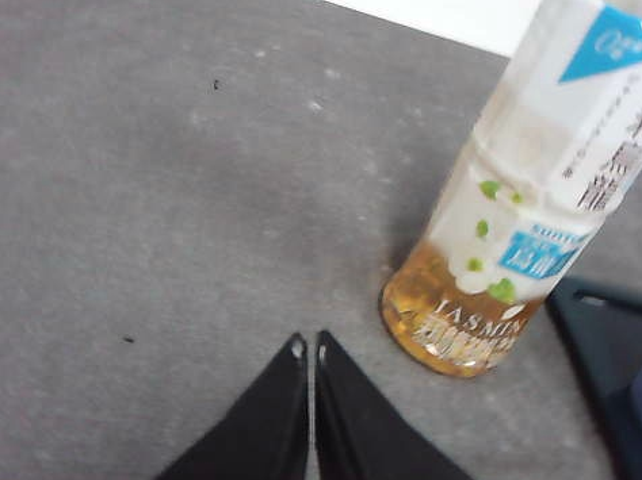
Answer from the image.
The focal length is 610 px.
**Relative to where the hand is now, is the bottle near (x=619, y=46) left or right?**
right

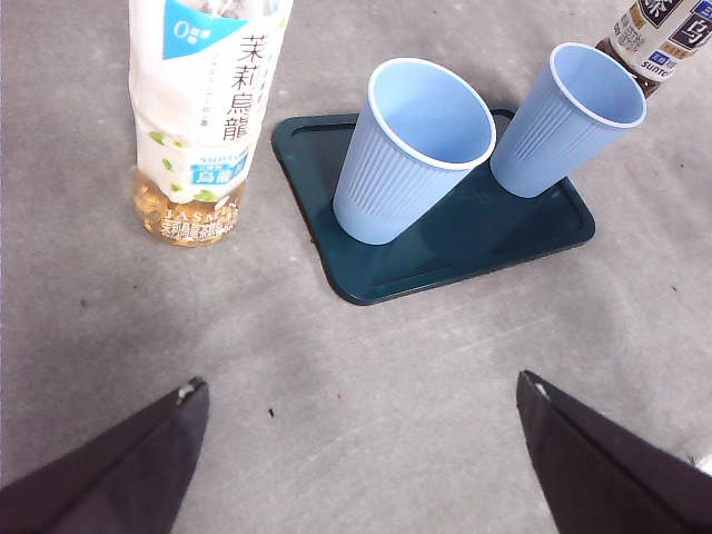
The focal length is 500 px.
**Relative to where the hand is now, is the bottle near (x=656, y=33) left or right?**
right

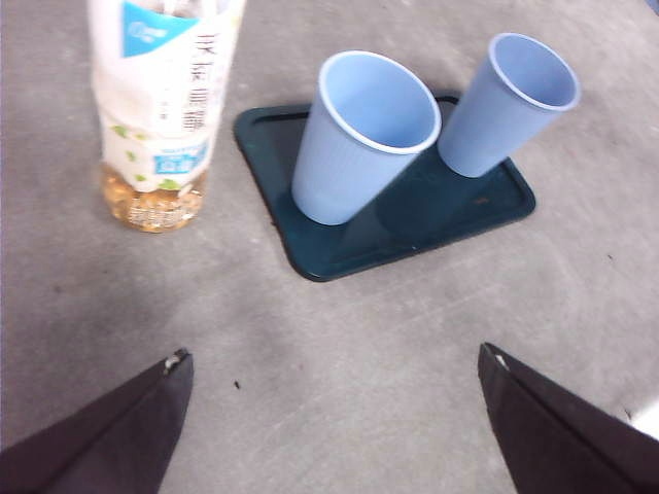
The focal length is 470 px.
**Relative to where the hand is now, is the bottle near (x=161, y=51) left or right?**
left

